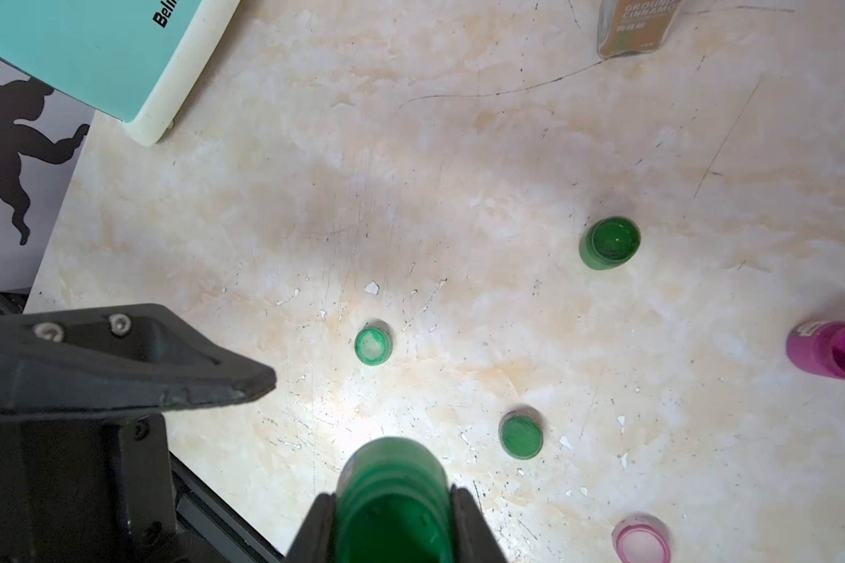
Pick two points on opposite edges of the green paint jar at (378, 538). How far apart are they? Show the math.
Actual size ≈ 2.4 cm
Edge pixels: (335, 538), (451, 538)
Size in the image = 451 − 335 = 116 px
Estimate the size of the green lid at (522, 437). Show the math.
Actual size ≈ 3.2 cm
Edge pixels: (500, 437), (542, 437)
Size in the image = 542 − 500 = 42 px
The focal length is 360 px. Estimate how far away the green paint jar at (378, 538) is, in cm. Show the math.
Distance from the camera = focal length × actual size / size in the image = 360 × 2.4 / 116 = 7.4 cm
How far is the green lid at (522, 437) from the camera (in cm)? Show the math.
Distance from the camera = focal length × actual size / size in the image = 360 × 3.2 / 42 = 27.4 cm
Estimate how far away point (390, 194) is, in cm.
33.4
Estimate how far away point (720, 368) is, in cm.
25.2
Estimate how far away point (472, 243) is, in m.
0.309
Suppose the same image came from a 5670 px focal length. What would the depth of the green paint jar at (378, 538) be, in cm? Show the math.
Distance from the camera = focal length × actual size / size in the image = 5670 × 2.4 / 116 = 117.3 cm
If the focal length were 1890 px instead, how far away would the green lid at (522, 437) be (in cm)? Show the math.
Distance from the camera = focal length × actual size / size in the image = 1890 × 3.2 / 42 = 144.0 cm
